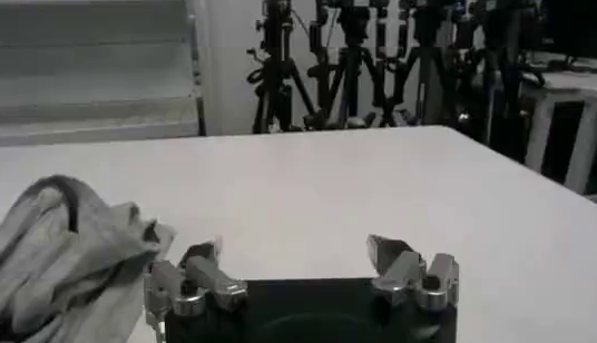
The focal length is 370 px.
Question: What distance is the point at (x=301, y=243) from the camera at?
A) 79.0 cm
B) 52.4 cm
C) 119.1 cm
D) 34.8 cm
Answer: D

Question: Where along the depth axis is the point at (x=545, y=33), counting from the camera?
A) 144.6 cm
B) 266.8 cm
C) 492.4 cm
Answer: A

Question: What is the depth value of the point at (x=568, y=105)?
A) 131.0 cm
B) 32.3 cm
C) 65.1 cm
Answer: A

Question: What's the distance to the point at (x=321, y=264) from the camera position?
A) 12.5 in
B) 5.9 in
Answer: A

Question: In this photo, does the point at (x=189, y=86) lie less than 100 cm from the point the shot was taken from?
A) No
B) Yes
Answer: A

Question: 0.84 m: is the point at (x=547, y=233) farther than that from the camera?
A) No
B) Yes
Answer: A

